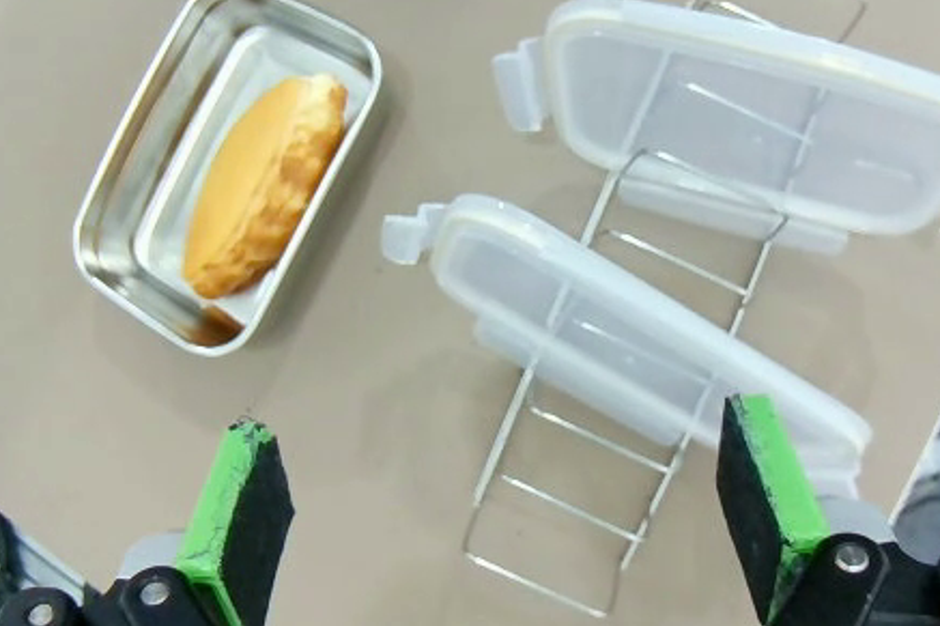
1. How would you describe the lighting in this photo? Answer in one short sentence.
The scene is brightly and fairly evenly lit.
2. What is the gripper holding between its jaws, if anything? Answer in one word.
Nothing
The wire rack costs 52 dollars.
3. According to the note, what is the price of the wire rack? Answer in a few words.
52 dollars
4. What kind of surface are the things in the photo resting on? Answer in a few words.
A plain beige-grey surface
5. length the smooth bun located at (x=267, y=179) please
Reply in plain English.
Looks like 13.9 centimeters.
